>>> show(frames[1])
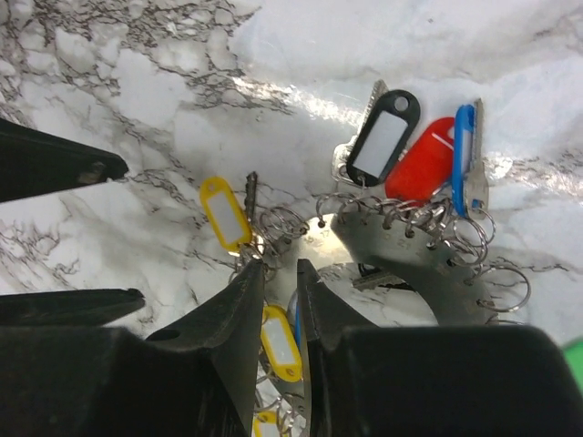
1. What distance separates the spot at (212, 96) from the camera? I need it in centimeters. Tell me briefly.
The scene depth at the spot at (212, 96) is 20.9 centimetres.
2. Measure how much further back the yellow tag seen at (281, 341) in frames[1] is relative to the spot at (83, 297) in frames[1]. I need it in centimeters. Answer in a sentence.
The range offset of the yellow tag seen at (281, 341) in frames[1] beyond the spot at (83, 297) in frames[1] is 9.2 centimetres.
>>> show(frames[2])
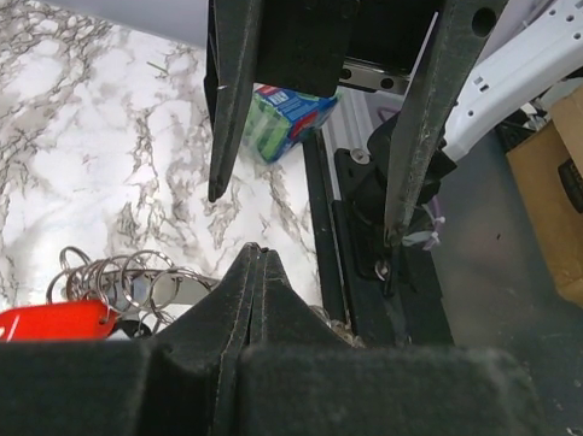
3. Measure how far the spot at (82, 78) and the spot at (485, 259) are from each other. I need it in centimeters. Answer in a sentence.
A string stretched from the spot at (82, 78) to the spot at (485, 259) would measure 56.1 centimetres.
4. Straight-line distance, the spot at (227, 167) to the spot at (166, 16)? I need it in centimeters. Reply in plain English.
Straight-line distance, the spot at (227, 167) to the spot at (166, 16): 59.5 centimetres.
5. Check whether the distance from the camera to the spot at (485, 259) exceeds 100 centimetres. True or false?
false
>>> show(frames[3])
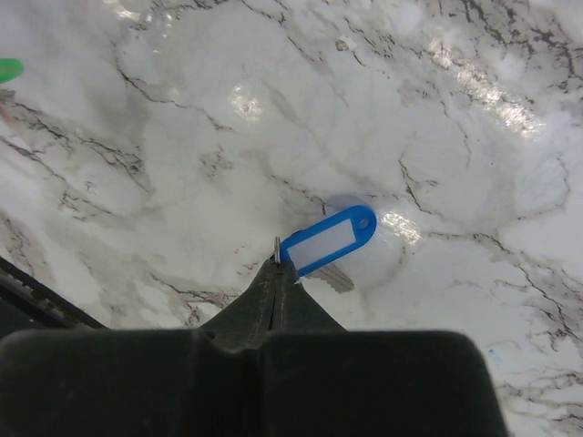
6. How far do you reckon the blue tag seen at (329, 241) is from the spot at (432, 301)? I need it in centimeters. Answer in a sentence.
The distance of the blue tag seen at (329, 241) from the spot at (432, 301) is about 6.2 centimetres.
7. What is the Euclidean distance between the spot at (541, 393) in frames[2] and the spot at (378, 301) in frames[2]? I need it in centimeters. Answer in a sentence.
A straight line from the spot at (541, 393) in frames[2] to the spot at (378, 301) in frames[2] would be 21.3 centimetres long.
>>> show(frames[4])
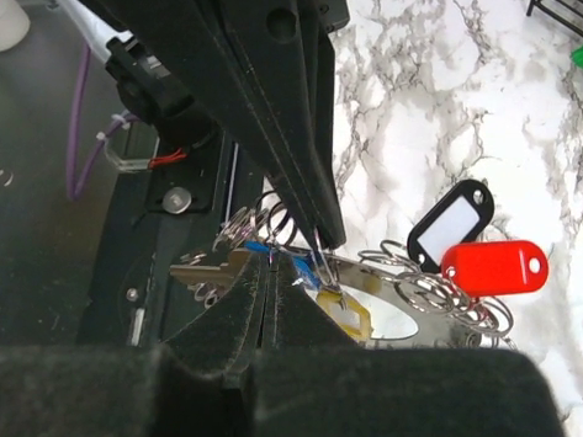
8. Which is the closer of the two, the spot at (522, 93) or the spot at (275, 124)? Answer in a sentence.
Checking the spot at (522, 93) against the spot at (275, 124), the one with less depth is the spot at (275, 124).
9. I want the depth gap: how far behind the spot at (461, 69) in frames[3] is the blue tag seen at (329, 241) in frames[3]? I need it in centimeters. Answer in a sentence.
The blue tag seen at (329, 241) in frames[3] sits deeper in the scene than the spot at (461, 69) in frames[3], by 3.6 centimetres.
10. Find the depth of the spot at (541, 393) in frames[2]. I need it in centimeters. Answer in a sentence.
The camera's distance to the spot at (541, 393) in frames[2] comes out to 54.3 centimetres.
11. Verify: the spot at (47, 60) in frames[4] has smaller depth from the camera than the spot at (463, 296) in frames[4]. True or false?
false
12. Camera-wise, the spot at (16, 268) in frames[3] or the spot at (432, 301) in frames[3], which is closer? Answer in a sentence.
Depth-wise, of the spot at (16, 268) in frames[3] and the spot at (432, 301) in frames[3], the nearer is the spot at (432, 301) in frames[3].
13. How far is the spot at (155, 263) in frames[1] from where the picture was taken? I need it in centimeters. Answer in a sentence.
Measured from the camera, the spot at (155, 263) in frames[1] is 24.7 centimetres away.
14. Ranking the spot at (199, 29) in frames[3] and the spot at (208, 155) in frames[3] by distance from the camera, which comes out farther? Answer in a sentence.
Of the spot at (199, 29) in frames[3] and the spot at (208, 155) in frames[3], the one with the larger depth is the spot at (208, 155) in frames[3].
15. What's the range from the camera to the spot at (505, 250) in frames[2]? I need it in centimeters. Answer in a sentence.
The distance from the camera to the spot at (505, 250) in frames[2] is 66.5 centimetres.
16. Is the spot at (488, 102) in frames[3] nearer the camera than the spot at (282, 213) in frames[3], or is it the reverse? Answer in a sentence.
Of the spot at (488, 102) in frames[3] and the spot at (282, 213) in frames[3], the shallower in depth is the spot at (488, 102) in frames[3].
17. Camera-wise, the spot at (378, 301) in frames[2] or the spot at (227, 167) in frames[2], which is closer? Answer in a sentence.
Of the spot at (378, 301) in frames[2] and the spot at (227, 167) in frames[2], the lower depth value goes to the spot at (227, 167) in frames[2].
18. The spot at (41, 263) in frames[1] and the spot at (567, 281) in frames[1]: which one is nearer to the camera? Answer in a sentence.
Depth-wise, of the spot at (41, 263) in frames[1] and the spot at (567, 281) in frames[1], the nearer is the spot at (567, 281) in frames[1].
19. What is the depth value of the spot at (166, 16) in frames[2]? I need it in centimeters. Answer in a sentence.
The range from the camera to the spot at (166, 16) in frames[2] is 66.6 centimetres.
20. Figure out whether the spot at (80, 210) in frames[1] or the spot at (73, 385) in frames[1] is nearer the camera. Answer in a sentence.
The spot at (73, 385) in frames[1] and the spot at (80, 210) in frames[1] differ in depth, and the closer of them is the spot at (73, 385) in frames[1].
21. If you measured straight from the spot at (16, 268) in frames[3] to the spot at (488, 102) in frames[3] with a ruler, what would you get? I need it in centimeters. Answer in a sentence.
The real-world distance between the spot at (16, 268) in frames[3] and the spot at (488, 102) in frames[3] is approximately 27.0 centimetres.
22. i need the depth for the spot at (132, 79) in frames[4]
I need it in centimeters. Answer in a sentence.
From the lens, the spot at (132, 79) in frames[4] is about 39.9 centimetres away.
